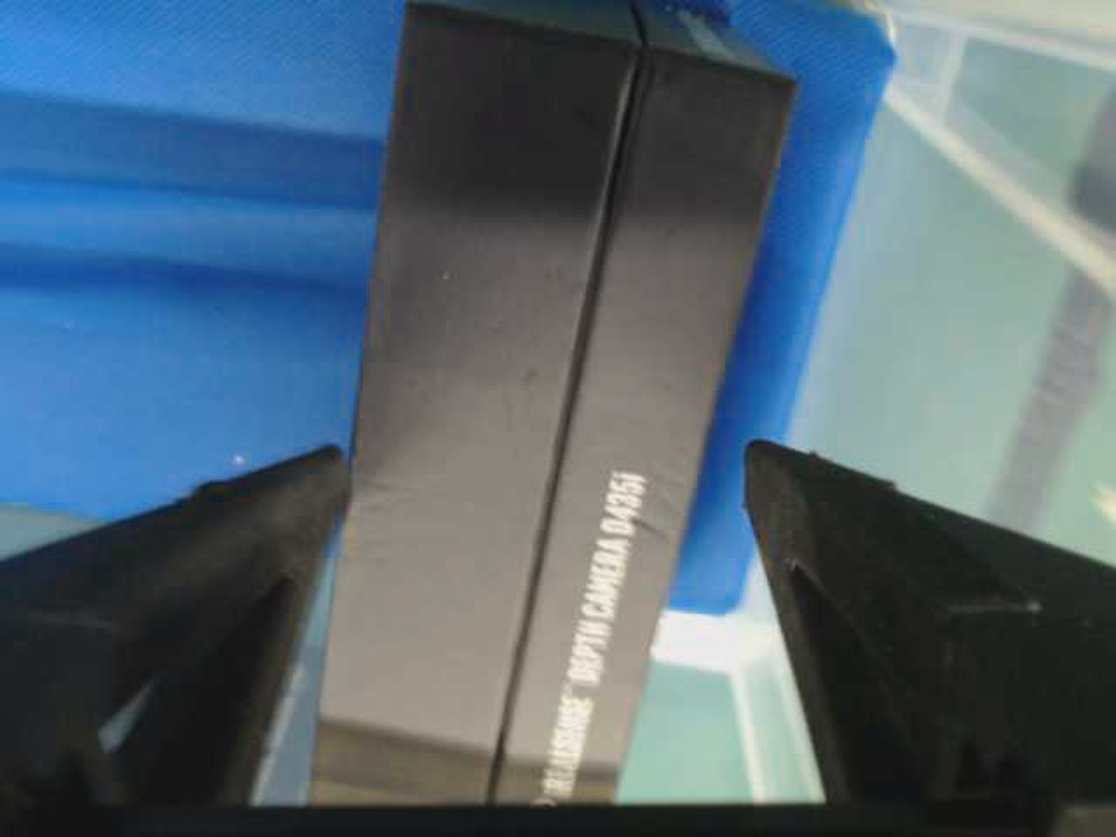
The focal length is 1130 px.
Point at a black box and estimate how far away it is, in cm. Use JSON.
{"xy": [710, 105], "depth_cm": 14.7}
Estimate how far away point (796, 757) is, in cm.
33.0
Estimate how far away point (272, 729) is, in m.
0.132
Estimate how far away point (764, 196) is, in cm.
15.2
